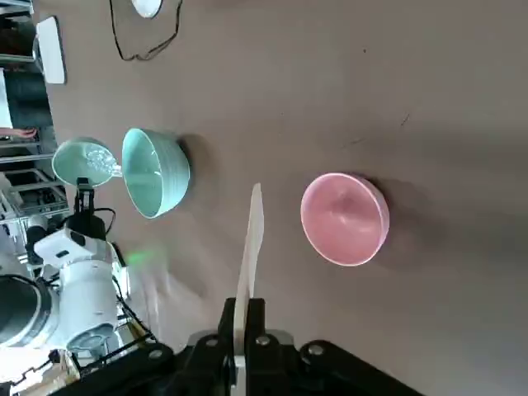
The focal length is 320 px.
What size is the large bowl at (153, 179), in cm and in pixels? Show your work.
True size: about 18.6 cm
Edge pixels: (140, 129), (170, 209)
Apparent size = sqrt((170 - 140)^2 + (209 - 129)^2) = 85 px
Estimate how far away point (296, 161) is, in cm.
50.4
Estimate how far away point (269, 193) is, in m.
0.562
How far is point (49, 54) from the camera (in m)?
1.309
